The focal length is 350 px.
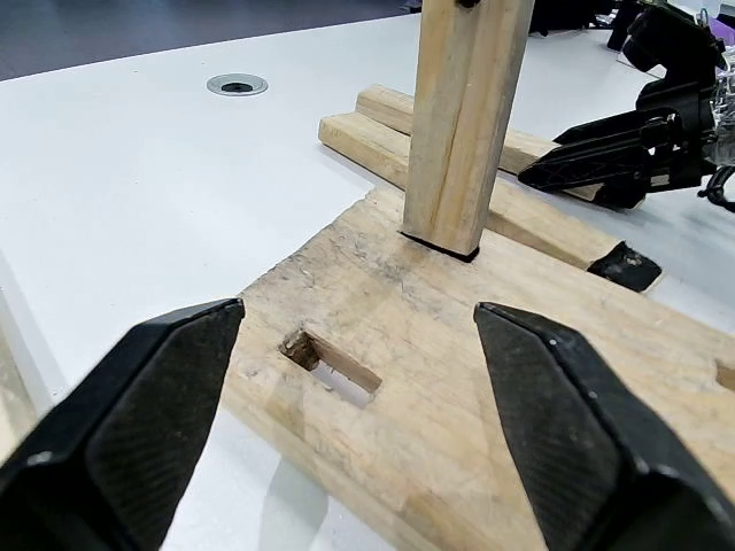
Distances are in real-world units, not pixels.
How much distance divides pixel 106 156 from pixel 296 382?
0.238 m

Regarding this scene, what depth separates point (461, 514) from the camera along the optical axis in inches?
3.92

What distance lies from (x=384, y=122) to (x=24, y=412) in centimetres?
31.4

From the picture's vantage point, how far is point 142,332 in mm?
67

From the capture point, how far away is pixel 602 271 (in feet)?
0.635

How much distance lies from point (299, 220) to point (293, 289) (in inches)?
3.38

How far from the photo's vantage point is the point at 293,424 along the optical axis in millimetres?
113

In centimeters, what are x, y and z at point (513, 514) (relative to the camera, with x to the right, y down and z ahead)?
(4.2, 6.4, 10.1)

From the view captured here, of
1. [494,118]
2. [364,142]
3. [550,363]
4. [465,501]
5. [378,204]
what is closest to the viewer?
[550,363]

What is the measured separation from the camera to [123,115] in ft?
0.940

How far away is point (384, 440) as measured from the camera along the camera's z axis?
112 mm

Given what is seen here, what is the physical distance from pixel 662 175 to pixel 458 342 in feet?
0.667

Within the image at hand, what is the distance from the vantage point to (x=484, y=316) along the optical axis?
9.1 cm

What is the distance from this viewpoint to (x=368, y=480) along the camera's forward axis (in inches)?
4.09

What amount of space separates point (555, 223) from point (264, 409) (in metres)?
0.195

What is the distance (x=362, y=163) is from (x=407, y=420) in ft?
0.700

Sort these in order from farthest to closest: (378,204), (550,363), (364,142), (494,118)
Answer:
(364,142) → (378,204) → (494,118) → (550,363)

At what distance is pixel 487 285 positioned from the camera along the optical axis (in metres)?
0.164

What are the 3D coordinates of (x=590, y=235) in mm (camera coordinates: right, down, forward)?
(132, -34, 207)

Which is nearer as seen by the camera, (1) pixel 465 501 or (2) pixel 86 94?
(1) pixel 465 501

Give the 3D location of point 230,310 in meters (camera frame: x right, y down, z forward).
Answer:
(-0.036, 0.004, 0.090)

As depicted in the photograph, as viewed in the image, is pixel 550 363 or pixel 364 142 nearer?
pixel 550 363

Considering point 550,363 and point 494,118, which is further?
point 494,118
